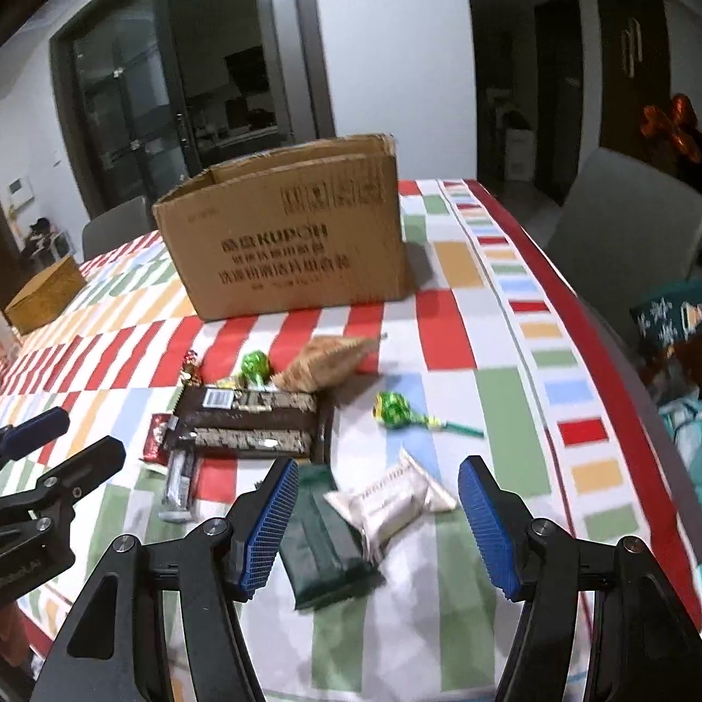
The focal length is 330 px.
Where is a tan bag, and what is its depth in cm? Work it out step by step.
Location: (325, 362)
Opposite edges: (310, 339), (344, 380)
Size in pixels = √((344 - 310)² + (380 - 339)²) = 53 px
Actual size ≈ 3.9 cm
Depth = focal length · actual size / size in pixels = 330 · 3.9 / 53 = 24.3 cm
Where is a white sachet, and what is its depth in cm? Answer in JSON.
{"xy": [396, 497], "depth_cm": 17.0}
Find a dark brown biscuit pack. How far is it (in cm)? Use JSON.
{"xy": [250, 424], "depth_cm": 22.0}
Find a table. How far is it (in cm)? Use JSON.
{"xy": [446, 337], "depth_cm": 29.0}
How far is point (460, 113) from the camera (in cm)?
104.6
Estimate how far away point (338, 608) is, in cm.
15.1
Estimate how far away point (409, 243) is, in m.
0.423
